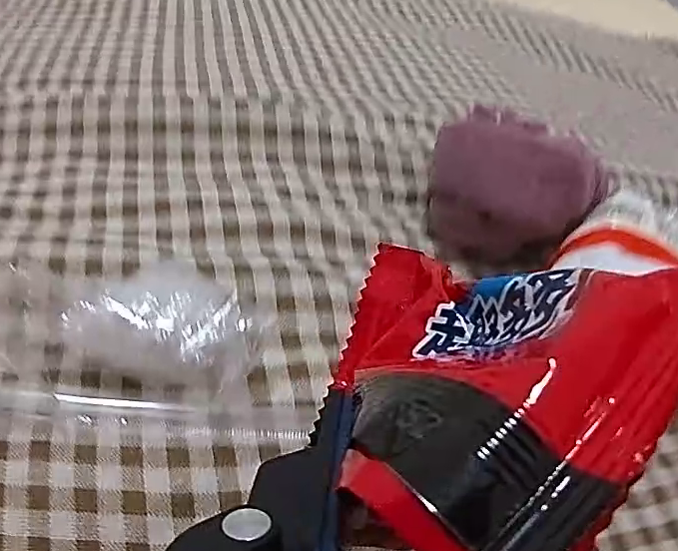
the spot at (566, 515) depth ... 60 millimetres.
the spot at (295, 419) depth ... 171 millimetres.
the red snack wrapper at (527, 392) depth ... 69 millimetres.
